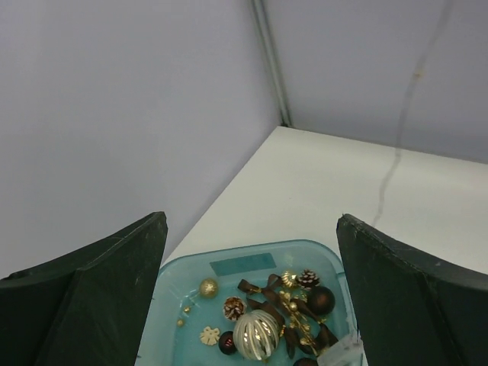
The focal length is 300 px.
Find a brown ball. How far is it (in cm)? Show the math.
Pixel: (321, 299)
Edge pixels: (321, 286), (321, 315)
Apparent size = 315 - 286 = 29 px
Actual size ≈ 4.6 cm
Distance from the camera = focal length × actual size / apparent size = 300 × 4.6 / 29 = 47.6 cm
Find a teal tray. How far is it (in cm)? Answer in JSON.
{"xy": [168, 345], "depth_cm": 54.5}
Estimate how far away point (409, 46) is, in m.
0.60
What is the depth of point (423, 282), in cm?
7.3
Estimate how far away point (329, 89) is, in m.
0.79
